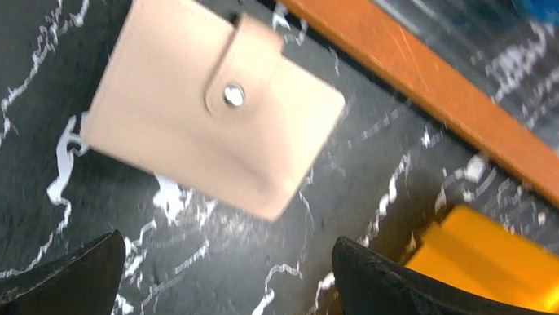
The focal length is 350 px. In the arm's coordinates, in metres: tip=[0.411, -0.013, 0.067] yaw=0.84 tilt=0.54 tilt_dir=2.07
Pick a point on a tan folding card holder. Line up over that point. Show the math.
Tan folding card holder: pixel (212, 113)
Spot straight below the gripper: (209, 199)
Error right in the picture: about 0.000 m
Error up in the picture: about 0.050 m
Picture right, in the arm's axes = (cos(yaw), sin(yaw)) = (cos(0.84), sin(0.84)) = (0.667, 0.745)
Picture up, in the arm's axes = (-sin(yaw), cos(yaw)) = (-0.745, 0.667)
Move = error right * picture right + error up * picture up = 0.000 * (0.667, 0.745) + 0.050 * (-0.745, 0.667) = (-0.037, 0.033) m
Target = tip + move = (0.411, -0.013) + (-0.037, 0.033) = (0.374, 0.020) m
Length of the move = sqrt((-0.037)^2 + 0.033^2) = 0.050 m
Lined up before moving (within 0.02 m)? 0.050 >= 0.02, so no
